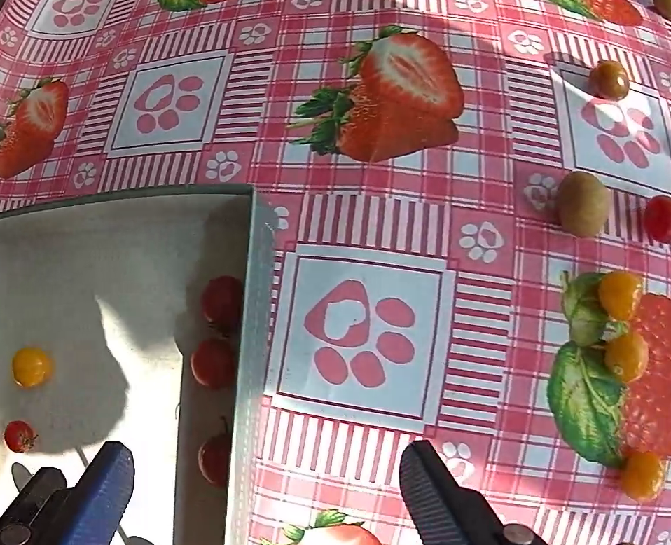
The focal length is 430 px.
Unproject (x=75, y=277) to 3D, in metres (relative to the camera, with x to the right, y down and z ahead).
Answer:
(-0.145, -0.001, 0.213)

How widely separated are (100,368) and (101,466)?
12.9 cm

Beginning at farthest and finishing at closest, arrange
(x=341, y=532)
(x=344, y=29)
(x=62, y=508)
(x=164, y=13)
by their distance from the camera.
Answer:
1. (x=164, y=13)
2. (x=344, y=29)
3. (x=341, y=532)
4. (x=62, y=508)

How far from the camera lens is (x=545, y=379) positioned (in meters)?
0.17

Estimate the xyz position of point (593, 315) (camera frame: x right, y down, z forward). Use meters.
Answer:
(0.116, 0.014, 0.167)

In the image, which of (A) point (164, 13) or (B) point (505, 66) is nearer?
(B) point (505, 66)

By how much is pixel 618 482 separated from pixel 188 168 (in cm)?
26.4

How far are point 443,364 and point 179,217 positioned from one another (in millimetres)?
141

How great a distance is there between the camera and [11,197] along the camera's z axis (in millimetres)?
242

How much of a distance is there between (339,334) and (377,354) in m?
0.02

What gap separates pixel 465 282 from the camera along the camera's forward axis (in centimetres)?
18.1

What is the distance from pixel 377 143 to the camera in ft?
0.66

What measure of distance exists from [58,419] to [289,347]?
0.466ft

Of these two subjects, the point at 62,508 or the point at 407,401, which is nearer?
the point at 62,508

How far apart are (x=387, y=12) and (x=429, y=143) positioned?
0.09 meters

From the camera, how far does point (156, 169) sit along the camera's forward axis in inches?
8.77

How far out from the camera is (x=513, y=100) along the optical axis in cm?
19.5

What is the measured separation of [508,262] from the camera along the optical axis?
17.9cm

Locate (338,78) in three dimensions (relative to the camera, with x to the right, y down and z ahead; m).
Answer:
(0.005, -0.103, 0.214)

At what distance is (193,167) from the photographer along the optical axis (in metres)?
0.22

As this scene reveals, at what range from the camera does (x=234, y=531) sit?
0.476 ft

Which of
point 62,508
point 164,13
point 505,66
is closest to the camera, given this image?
point 62,508

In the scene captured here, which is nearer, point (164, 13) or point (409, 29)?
point (409, 29)
